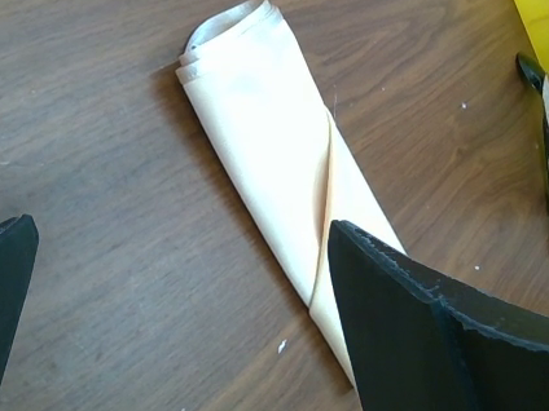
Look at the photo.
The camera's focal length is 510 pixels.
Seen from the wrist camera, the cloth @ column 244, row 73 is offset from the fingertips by 3.0 centimetres to the right.
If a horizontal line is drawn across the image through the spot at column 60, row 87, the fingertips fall below it.
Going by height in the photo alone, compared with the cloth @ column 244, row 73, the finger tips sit lower.
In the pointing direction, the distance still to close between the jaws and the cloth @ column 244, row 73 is 14.2 centimetres.
